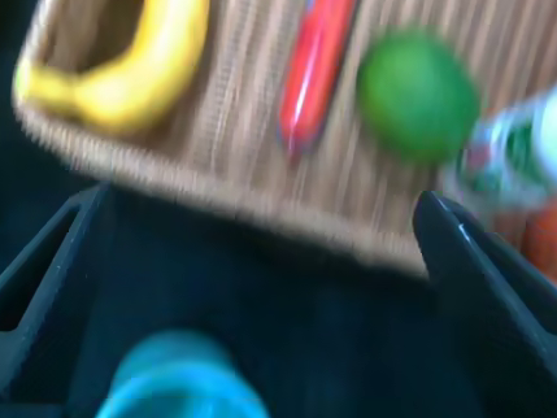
Query: What is the distance between the camera and the point at <153, 92>, in centimetres? Roughly is fine.
Result: approximately 22 centimeters
Query: If I'm looking through this camera, how far away is the point at <133, 386>, in centimetres? Roughly is fine.
Result: approximately 17 centimeters
Query: quick check: the point at <143, 258> or the point at <531, 87> closer to cam?
Result: the point at <143, 258>
Query: how far away is the point at <213, 110> from the camera in this shot
Give it in centimetres. Roughly is fine.
Result: approximately 27 centimeters
Query: Which one is less deep in the scene, the point at <475, 95> or the point at <409, 5>?
Result: the point at <475, 95>
